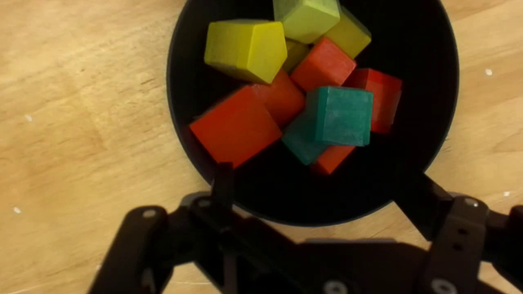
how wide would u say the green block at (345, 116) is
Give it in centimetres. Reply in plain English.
For the green block at (345, 116), the width is 3.3 centimetres.
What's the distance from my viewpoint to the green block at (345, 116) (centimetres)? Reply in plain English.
The camera is separated from the green block at (345, 116) by 17.5 centimetres.
